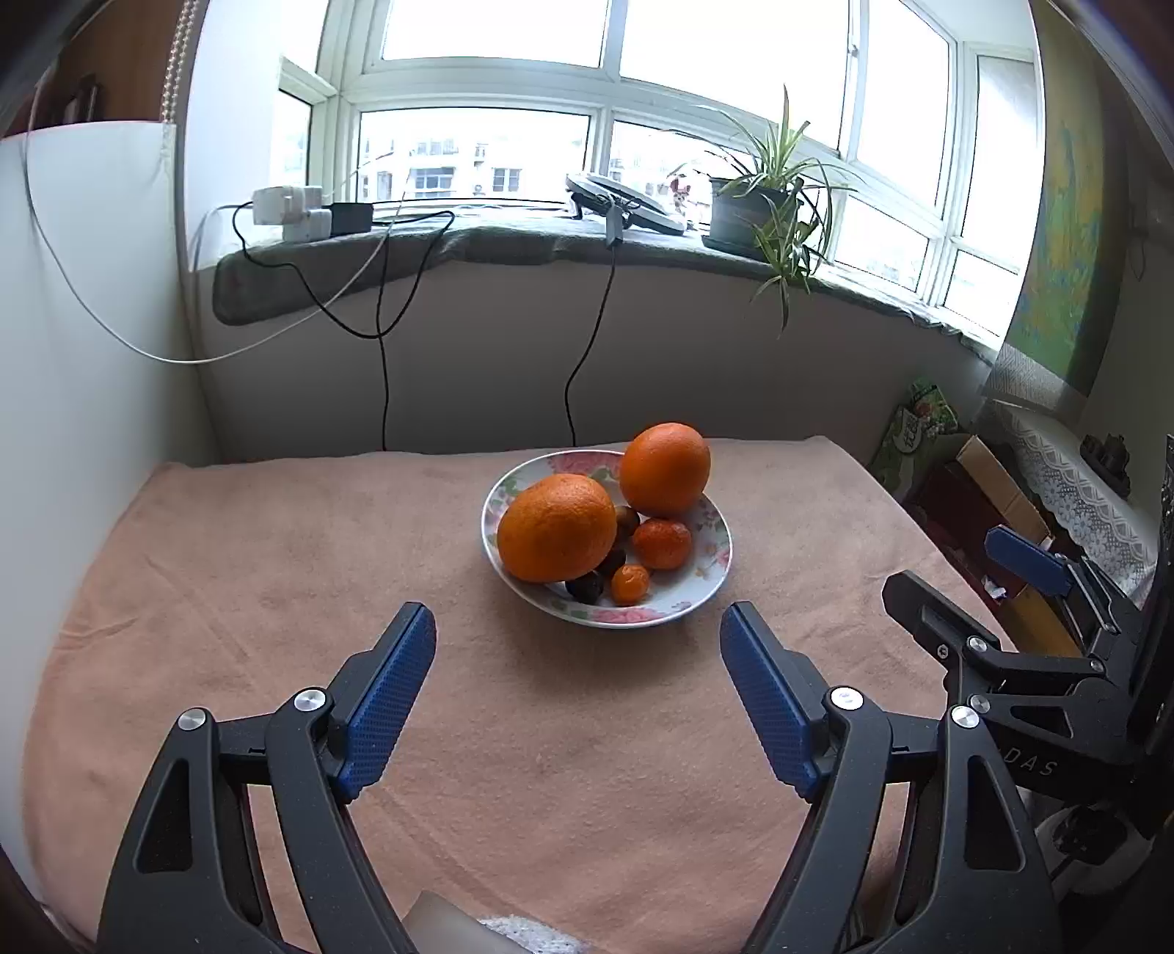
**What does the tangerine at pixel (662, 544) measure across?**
Approximately 4.2 cm.

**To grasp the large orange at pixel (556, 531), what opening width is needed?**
Approximately 6.7 cm.

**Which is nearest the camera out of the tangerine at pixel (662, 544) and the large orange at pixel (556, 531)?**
The large orange.

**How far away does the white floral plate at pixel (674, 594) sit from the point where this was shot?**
Approximately 28.1 cm.

